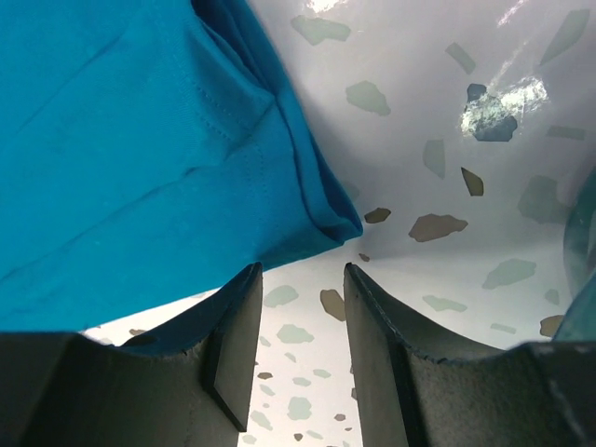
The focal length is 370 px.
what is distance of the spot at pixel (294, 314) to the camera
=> 7.2 inches.
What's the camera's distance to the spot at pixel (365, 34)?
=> 4.4 inches.
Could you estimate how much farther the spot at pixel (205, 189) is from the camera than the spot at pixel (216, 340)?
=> 2.9 inches.
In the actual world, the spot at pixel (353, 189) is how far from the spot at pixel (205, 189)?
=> 2.4 inches.
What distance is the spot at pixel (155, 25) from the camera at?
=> 4.7 inches.
